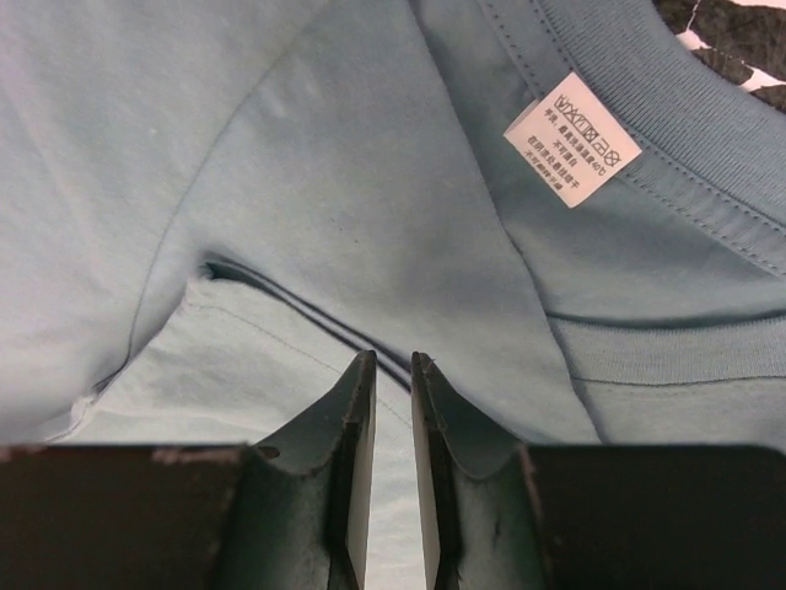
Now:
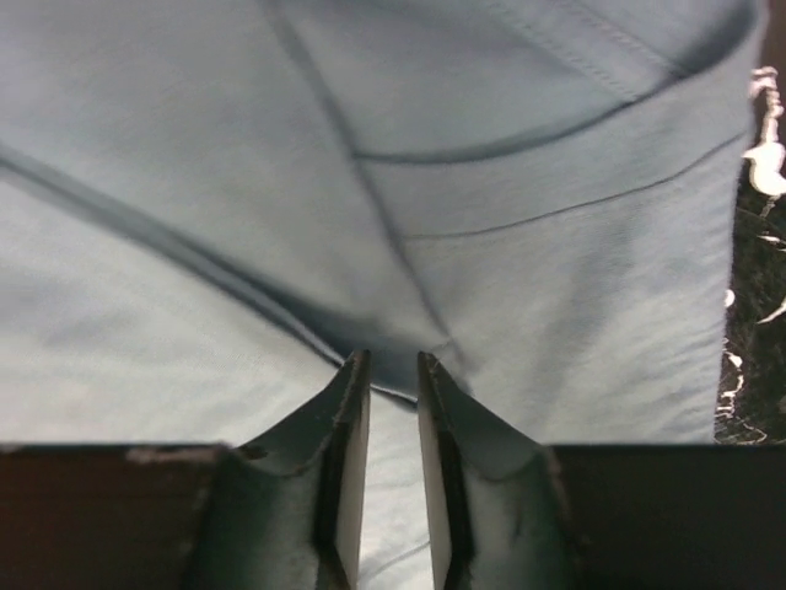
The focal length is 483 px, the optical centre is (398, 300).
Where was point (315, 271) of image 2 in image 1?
[500, 394]
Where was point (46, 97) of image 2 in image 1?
[321, 255]
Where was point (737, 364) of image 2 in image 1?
out of view
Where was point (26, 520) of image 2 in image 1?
on the gripper
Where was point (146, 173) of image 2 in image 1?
[379, 308]
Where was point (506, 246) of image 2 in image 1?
[682, 398]
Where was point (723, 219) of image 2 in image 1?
out of view
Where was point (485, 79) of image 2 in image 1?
[678, 271]
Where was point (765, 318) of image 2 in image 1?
out of view
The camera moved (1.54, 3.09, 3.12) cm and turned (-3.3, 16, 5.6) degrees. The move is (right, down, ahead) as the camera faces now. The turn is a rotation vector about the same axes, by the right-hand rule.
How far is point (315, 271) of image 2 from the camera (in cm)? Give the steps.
In image 1: (500, 394)
Lens distortion: small
Corrected for the turn = (500, 394) rotated by (3.3, -16, -5.6) degrees = (371, 360)
Disparity in y = 360 - 271 = 89 px
Pixels from centre = 360 - 300 = 60 px
Depth = (focal length * move down - pixels from centre * move ahead) / disparity = (483 * 3.09 - 60 * 3.12) / 89 = (1492.47 - 187.2) / 89 = 1305.27 / 89 = 14.7 cm
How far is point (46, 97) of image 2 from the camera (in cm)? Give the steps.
In image 1: (321, 255)
Lens distortion: small
Corrected for the turn = (321, 255) rotated by (3.3, -16, -5.6) degrees = (165, 237)
Disparity in y = 237 - 97 = 140 px
Pixels from centre = 237 - 300 = -63 px
Depth = (focal length * move down - pixels from centre * move ahead) / disparity = (483 * 3.09 - (-63) * 3.12) / 140 = (1492.47 - (-196.56)) / 140 = 1689.03 / 140 = 12.1 cm
